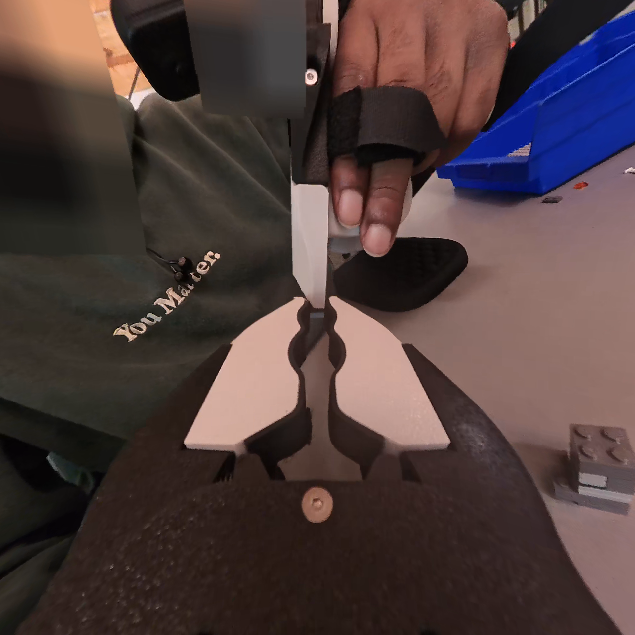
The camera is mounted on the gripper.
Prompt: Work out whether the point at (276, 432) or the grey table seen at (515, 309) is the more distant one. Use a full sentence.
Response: Of the point at (276, 432) and the grey table seen at (515, 309), the one farther from the camera is the grey table seen at (515, 309).

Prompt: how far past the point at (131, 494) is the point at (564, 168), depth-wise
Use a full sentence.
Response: The depth of the point at (564, 168) minus the depth of the point at (131, 494) comes out to 25.5 cm.

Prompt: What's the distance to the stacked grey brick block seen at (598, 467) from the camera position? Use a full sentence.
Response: The stacked grey brick block seen at (598, 467) has a depth from the camera of 10.2 cm.

